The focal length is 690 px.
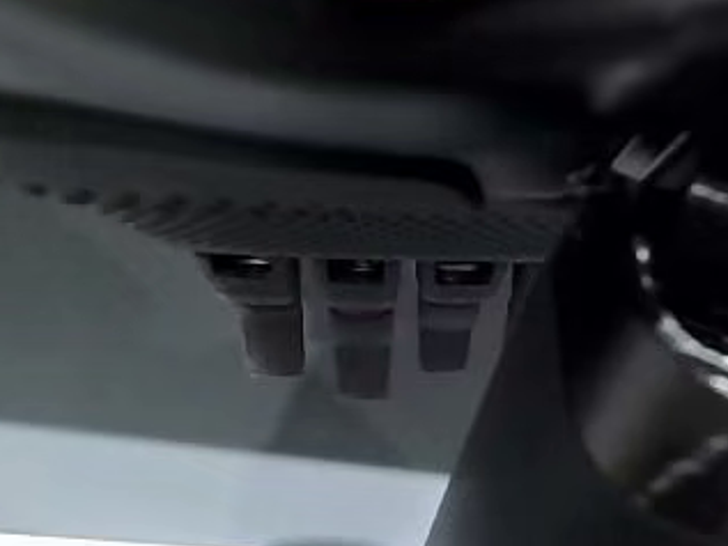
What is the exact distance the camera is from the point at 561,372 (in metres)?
0.060

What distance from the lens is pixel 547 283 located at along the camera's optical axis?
0.065 meters

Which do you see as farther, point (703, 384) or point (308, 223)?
point (308, 223)

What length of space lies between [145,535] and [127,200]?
0.412 meters

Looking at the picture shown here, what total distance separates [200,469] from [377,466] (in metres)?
0.117

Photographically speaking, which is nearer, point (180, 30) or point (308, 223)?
point (180, 30)

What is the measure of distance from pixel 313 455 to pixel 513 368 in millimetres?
420

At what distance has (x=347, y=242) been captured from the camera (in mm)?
78

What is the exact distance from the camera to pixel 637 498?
5.4 centimetres

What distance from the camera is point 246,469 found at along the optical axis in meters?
0.458

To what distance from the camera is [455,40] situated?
0.052 meters

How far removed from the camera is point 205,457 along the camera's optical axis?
459 millimetres

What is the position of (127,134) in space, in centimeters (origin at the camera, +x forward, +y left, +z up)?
(6.0, 1.9, 1.1)

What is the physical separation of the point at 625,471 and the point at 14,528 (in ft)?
1.489

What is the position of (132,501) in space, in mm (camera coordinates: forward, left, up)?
(438, 146, -145)

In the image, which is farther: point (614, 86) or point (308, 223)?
point (308, 223)

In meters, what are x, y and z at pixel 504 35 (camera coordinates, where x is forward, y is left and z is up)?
(0.051, -0.010, 0.016)

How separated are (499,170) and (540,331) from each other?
0.051 ft

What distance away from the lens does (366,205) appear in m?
0.068

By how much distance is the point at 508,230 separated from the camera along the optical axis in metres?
0.070

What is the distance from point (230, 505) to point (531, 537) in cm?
41.2
